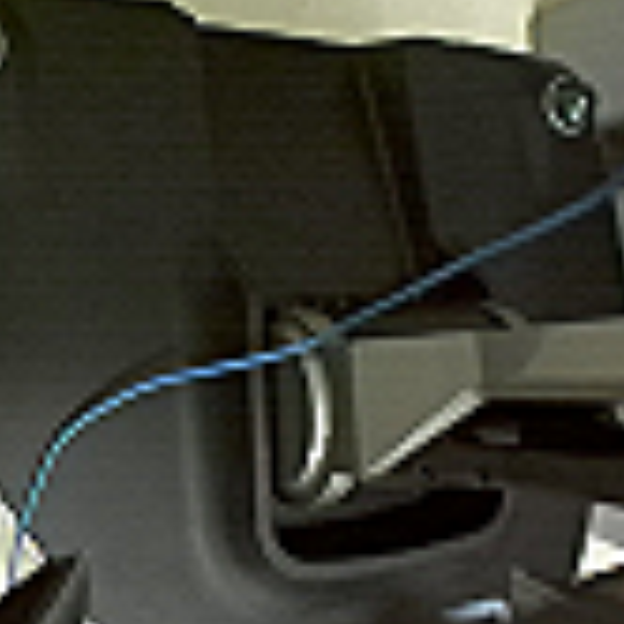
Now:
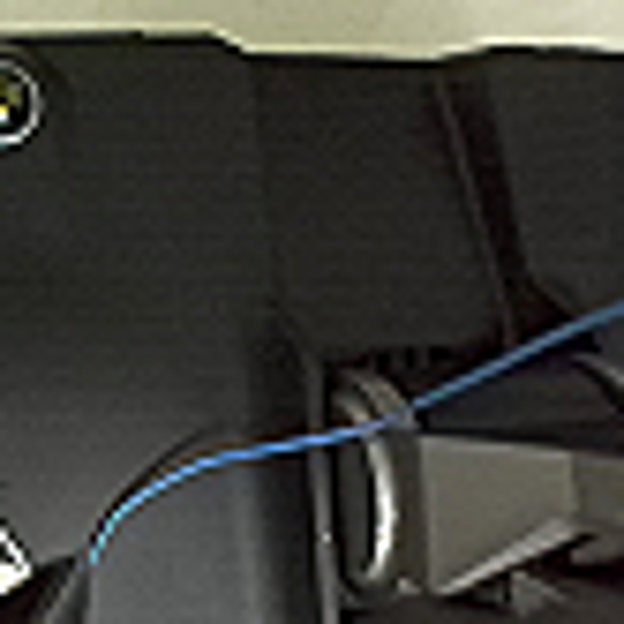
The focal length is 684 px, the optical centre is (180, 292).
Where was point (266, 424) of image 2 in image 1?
[209, 351]
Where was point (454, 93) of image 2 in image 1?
[371, 75]
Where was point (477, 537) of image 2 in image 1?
[396, 425]
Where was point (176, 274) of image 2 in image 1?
[128, 213]
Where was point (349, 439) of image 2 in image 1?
[288, 356]
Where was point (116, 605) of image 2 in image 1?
[68, 512]
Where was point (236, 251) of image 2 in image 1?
[183, 196]
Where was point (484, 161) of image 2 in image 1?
[397, 135]
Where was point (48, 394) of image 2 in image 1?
[6, 318]
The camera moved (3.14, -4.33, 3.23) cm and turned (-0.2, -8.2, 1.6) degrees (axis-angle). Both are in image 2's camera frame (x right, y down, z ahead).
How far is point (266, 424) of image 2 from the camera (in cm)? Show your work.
In image 1: (209, 351)
Lens distortion: small
With the camera's turn undone = (209, 351) rotated by (0.2, 8.2, -1.6) degrees = (310, 347)
Parallax in y = 347 - 424 = -77 px
Pixels from centre = 347 - 292 = 55 px
Depth = (focal length * move down - pixels from centre * move ahead) / parallax = (684 * (-4.33) - 55 * 3.23) / (-77) = (-2961.72 - 177.65) / (-77) = -3139.37 / (-77) = 40.8 cm
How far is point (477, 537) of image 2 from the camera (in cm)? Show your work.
In image 1: (396, 425)
Lens distortion: small
With the camera's turn undone = (396, 425) rotated by (0.2, 8.2, -1.6) degrees = (513, 422)
Parallax in y = 422 - 537 = -115 px
Pixels from centre = 422 - 292 = 130 px
Depth = (focal length * move down - pixels from centre * move ahead) / parallax = (684 * (-4.33) - 130 * 3.23) / (-115) = (-2961.72 - 419.9) / (-115) = -3381.62 / (-115) = 29.4 cm
